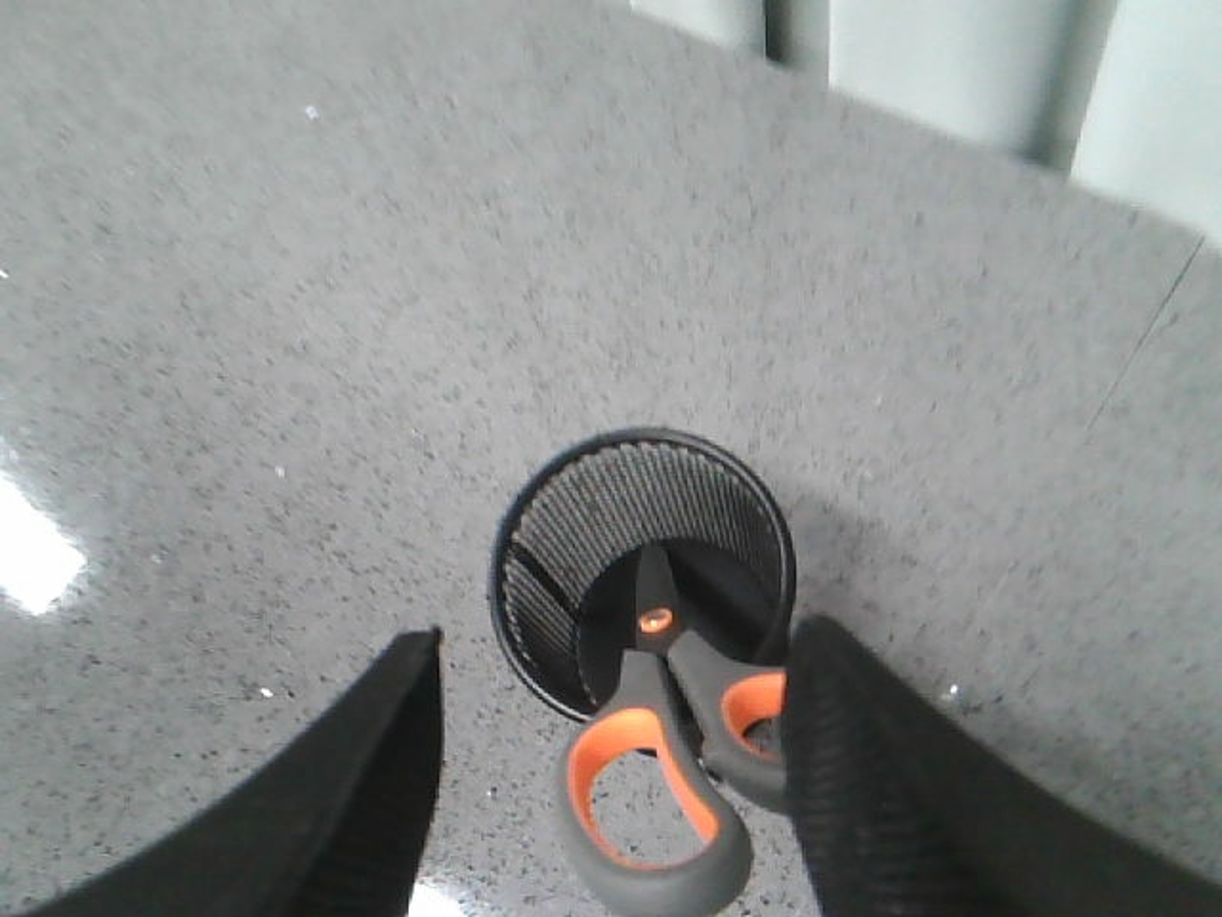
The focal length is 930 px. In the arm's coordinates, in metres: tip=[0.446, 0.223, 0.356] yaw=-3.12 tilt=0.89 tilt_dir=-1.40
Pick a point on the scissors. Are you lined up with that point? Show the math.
Scissors: pixel (673, 663)
Going straight down, the gripper lands at: (701, 796)
Offset right in the picture ≈ -0.009 m
Offset up in the picture ≈ 0.037 m
Picture right, in the arm's axes = (cos(yaw), sin(yaw)) = (cos(-3.12), sin(-3.12)) = (-1.000, -0.022)
Picture up, in the arm's axes = (-sin(yaw), cos(yaw)) = (0.022, -1.000)
Move = offset right × picture right + offset up × picture up = -0.009 × (-1.000, -0.022) + 0.037 × (0.022, -1.000) = (0.010, -0.037) m
Target = tip + move = (0.446, 0.223) + (0.010, -0.037) = (0.456, 0.186) m
Length of the move = √(0.010² + (-0.037)²) = 0.038 m
Lined up (within 0.02 m)? 0.038 ≥ 0.02, so no
